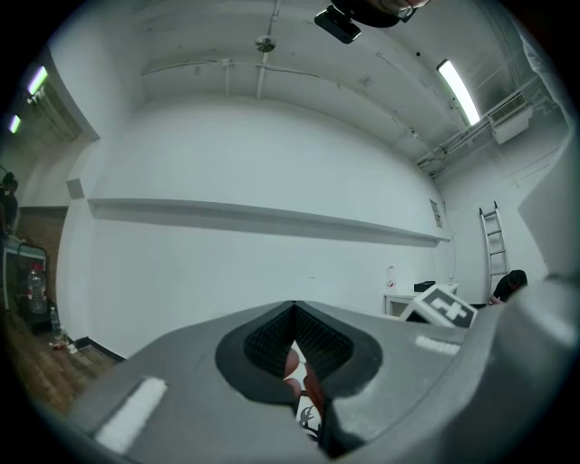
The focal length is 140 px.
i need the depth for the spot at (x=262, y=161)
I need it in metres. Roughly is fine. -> 1.02 m
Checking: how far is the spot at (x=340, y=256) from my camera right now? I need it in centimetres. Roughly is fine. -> 114 cm
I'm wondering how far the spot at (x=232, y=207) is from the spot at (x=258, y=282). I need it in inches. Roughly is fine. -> 22 in
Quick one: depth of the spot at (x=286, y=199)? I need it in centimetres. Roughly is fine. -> 99 cm
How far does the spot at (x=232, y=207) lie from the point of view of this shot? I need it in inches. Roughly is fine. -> 36 in
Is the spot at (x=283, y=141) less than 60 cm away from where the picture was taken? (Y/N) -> N
